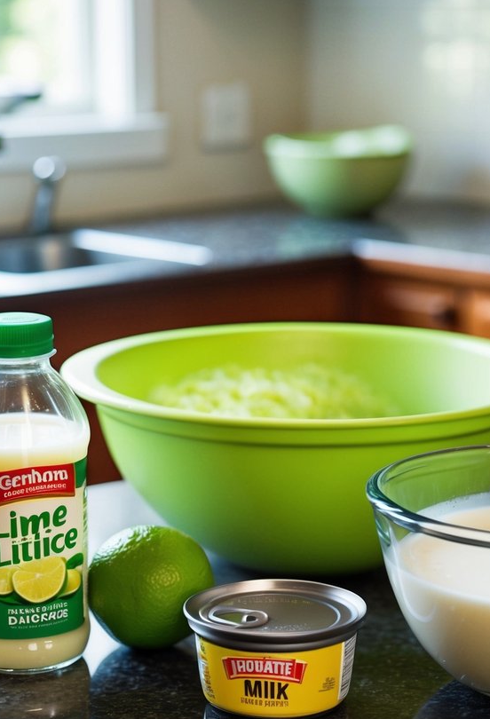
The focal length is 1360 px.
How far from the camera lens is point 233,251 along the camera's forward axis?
8.87 ft

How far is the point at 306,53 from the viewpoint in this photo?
362 centimetres

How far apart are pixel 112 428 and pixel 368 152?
2.24 m

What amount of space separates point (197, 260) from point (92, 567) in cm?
178

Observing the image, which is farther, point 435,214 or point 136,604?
point 435,214

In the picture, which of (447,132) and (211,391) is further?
(447,132)

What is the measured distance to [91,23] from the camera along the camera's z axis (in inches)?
128

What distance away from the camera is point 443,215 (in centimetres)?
314

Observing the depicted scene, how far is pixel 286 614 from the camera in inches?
32.8

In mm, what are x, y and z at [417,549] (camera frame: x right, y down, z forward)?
(103, 113, 809)

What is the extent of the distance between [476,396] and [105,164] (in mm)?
2122

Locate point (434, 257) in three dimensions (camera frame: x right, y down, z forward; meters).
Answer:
(0.37, -0.20, 2.63)

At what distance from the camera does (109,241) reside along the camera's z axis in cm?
292

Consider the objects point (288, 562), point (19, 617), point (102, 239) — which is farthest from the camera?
point (102, 239)

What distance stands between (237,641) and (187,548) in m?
0.15

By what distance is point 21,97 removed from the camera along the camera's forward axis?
2639mm

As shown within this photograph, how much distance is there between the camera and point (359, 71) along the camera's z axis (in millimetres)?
3516

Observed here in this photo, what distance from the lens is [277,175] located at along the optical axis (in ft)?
10.5

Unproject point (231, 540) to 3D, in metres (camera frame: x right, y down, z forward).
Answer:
(-0.01, 0.14, 1.03)

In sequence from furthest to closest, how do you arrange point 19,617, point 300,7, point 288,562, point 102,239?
point 300,7
point 102,239
point 288,562
point 19,617

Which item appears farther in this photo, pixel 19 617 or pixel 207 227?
pixel 207 227

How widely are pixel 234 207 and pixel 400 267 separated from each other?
0.86 m

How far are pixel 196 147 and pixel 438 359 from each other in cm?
225
